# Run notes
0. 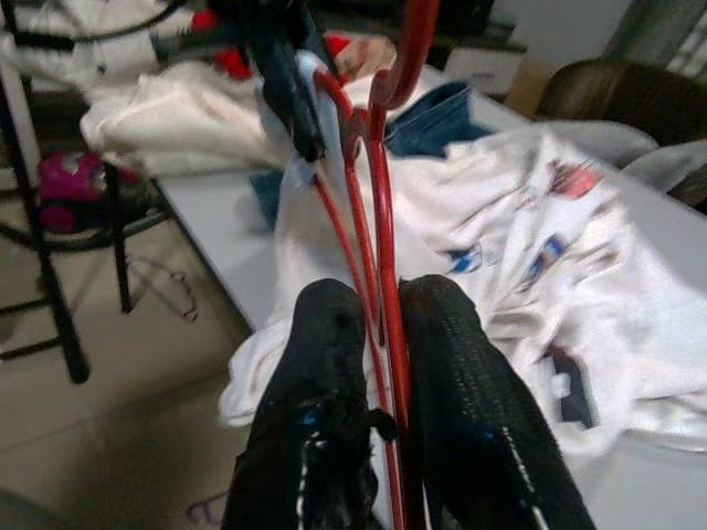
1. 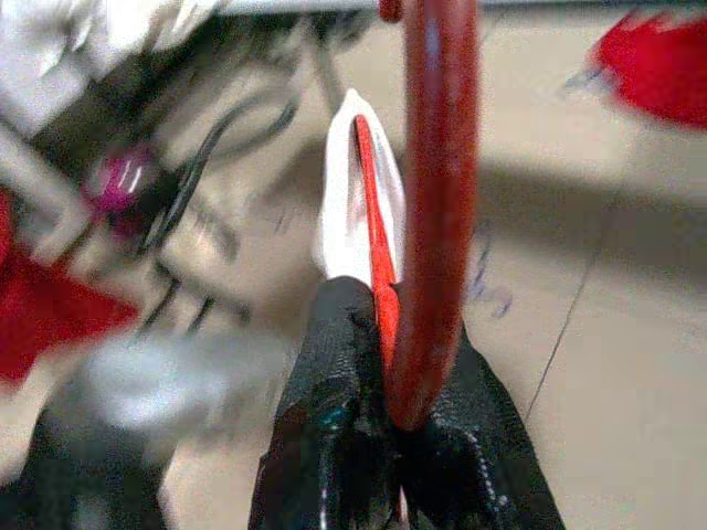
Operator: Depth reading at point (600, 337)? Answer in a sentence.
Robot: Point (600, 337) has a depth from the camera of 0.870 m.
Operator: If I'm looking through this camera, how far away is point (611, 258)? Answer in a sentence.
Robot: The photo places point (611, 258) at a depth of 0.919 m.
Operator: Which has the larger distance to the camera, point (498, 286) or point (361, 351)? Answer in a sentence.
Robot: Comparing point (361, 351) and point (498, 286), the more distant object is point (498, 286).
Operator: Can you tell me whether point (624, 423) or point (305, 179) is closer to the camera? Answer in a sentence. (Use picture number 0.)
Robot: Weighing point (624, 423) against point (305, 179) for camera distance, the nearer is point (305, 179).
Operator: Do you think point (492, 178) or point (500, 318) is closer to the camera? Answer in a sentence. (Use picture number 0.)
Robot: Between point (492, 178) and point (500, 318), the one more in the foreground is point (500, 318).
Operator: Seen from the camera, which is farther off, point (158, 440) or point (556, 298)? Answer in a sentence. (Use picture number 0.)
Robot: Between point (158, 440) and point (556, 298), the more distant from the lens is point (158, 440).
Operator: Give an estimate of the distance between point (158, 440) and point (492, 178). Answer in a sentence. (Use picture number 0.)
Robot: The Euclidean distance from point (158, 440) to point (492, 178) measures 0.884 m.
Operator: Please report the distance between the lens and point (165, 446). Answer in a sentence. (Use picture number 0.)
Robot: Point (165, 446) appears at a camera distance of 0.911 m.
